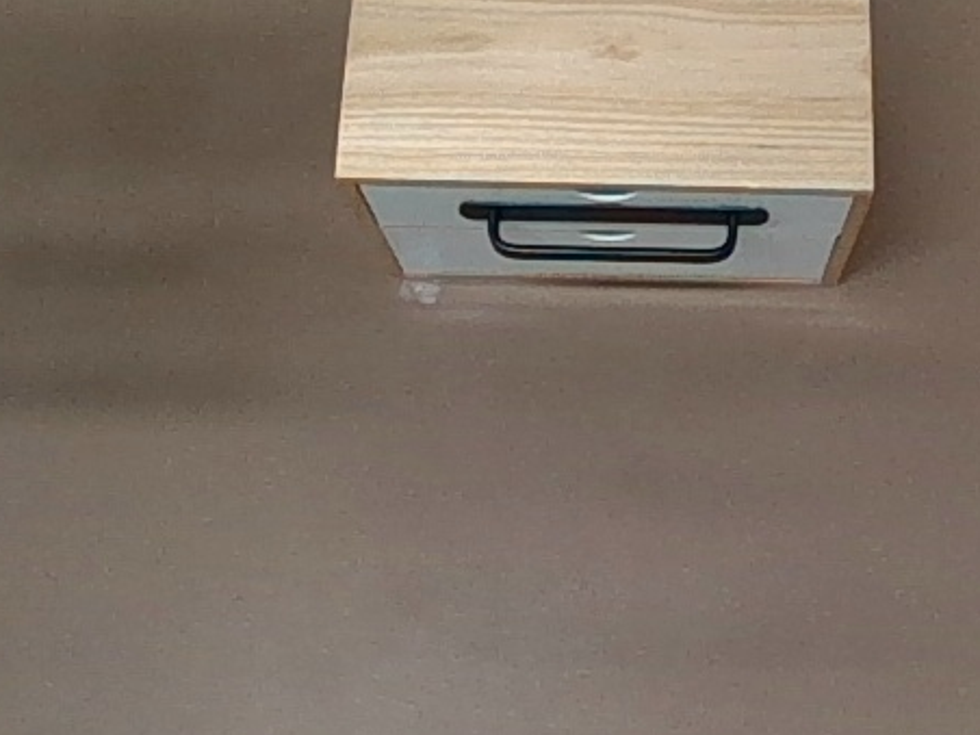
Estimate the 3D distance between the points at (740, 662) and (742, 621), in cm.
2.9
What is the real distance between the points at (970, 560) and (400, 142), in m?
0.51
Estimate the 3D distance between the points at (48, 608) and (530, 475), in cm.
36.1
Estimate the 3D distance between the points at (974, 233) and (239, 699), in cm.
65.6
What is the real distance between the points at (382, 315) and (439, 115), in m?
0.24
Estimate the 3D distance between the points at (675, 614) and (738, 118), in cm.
36.9
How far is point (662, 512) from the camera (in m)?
1.05
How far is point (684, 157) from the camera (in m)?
0.91
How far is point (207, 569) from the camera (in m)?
1.04
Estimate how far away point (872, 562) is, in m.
1.04
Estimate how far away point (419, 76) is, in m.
0.93
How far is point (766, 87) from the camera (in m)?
0.93
